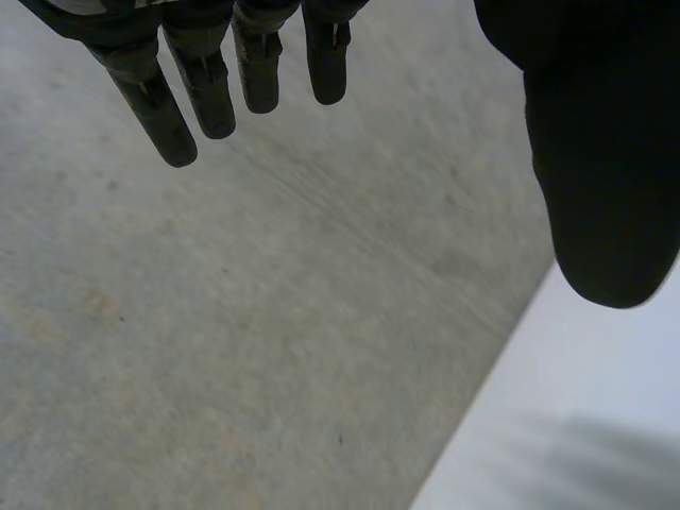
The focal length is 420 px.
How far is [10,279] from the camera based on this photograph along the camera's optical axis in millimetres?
455

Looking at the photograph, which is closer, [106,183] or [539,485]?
[539,485]

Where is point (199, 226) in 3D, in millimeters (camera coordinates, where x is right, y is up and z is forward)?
(-167, 37, 492)

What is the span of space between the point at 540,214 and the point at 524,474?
33.3 cm

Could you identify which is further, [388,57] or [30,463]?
[388,57]

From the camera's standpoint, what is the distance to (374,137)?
0.536m

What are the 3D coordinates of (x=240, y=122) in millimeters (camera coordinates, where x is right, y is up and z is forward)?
(-127, 172, 525)

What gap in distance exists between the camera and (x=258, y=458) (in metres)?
0.442

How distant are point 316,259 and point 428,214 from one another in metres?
0.152

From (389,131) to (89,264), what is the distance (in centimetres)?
39.3

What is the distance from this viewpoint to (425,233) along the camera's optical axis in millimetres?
514

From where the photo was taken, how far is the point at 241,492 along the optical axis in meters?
0.433

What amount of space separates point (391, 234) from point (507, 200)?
0.523ft

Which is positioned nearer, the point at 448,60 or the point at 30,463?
the point at 30,463

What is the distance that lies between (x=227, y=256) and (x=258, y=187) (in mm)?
93

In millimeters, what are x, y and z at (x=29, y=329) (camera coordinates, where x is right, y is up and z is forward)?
(-337, -77, 447)

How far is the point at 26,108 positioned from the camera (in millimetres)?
500

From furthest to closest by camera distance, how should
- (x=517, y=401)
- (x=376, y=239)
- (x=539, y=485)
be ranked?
(x=376, y=239) > (x=517, y=401) > (x=539, y=485)

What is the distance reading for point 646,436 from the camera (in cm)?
23.5

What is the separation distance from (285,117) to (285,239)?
162mm

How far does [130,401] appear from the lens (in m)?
0.441

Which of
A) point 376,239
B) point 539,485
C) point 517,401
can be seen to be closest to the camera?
point 539,485

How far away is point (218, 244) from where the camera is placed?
48.9cm
